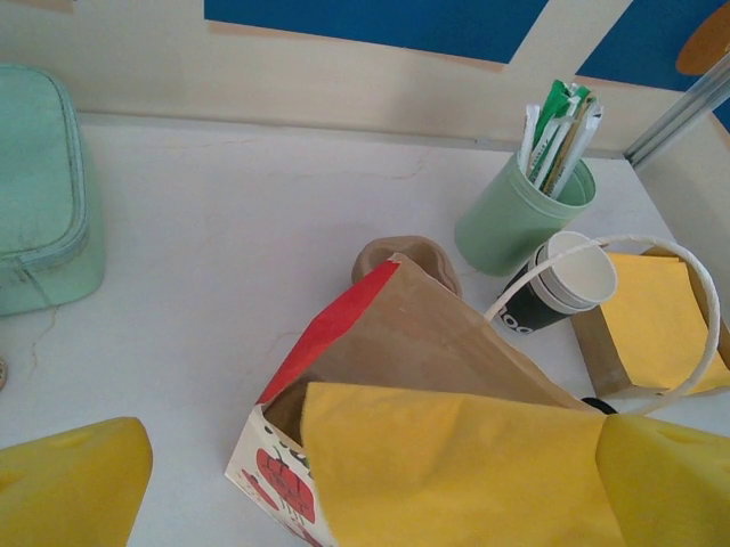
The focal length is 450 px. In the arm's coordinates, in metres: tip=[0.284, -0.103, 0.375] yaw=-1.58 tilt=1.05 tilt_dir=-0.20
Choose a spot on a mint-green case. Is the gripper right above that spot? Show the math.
Mint-green case: pixel (51, 234)
Spot straight below the gripper: (246, 528)
Error right in the picture ~ -0.194 m
Error up in the picture ~ 0.206 m
Picture right, in the arm's axes = (cos(yaw), sin(yaw)) = (cos(-1.58), sin(-1.58)) = (-0.009, -1.000)
Picture up, in the arm's axes = (-sin(yaw), cos(yaw)) = (1.000, -0.009)
Move = error right * picture right + error up * picture up = -0.194 * (-0.009, -1.000) + 0.206 * (1.000, -0.009) = (0.208, 0.192) m
Target = tip + move = (0.284, -0.103) + (0.208, 0.192) = (0.492, 0.089) m
Distance to move = sqrt(0.208**2 + 0.192**2) = 0.283 m
Lined up (within 0.02 m)? 0.283 >= 0.02, so no
